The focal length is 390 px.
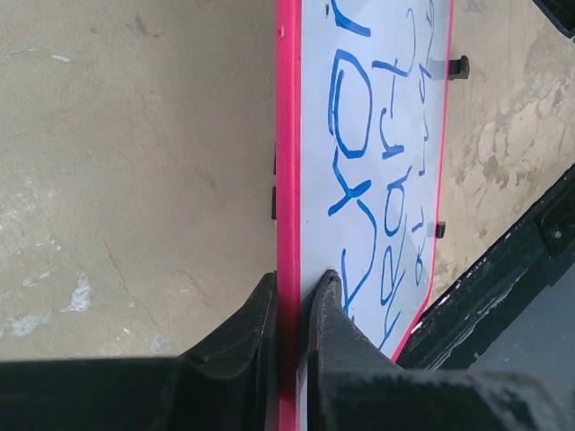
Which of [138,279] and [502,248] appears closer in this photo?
[138,279]

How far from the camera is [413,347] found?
0.417 metres

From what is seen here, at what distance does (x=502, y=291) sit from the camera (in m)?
0.452

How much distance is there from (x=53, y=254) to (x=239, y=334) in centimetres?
23.6

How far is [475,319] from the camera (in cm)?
44.5

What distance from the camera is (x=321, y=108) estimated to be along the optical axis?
0.123 m

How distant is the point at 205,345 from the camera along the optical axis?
0.083 metres

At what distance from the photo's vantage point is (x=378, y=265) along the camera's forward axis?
0.202 m

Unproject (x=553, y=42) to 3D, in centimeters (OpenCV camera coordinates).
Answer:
(29.7, -19.3, 40.4)

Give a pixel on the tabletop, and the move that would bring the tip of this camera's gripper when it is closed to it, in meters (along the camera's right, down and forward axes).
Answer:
(67, 135), offset (-0.146, -0.078, 0.113)

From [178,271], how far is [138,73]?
14.5cm

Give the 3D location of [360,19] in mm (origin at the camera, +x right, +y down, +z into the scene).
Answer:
(28, -75, 146)

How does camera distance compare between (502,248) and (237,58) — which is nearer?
(237,58)

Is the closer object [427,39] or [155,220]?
[427,39]

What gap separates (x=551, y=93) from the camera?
0.420 metres

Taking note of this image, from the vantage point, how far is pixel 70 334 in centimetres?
28.8

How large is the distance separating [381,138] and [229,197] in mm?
156

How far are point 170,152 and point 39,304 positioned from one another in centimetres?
13.7

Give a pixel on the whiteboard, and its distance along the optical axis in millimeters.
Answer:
(314, 108), 118 millimeters
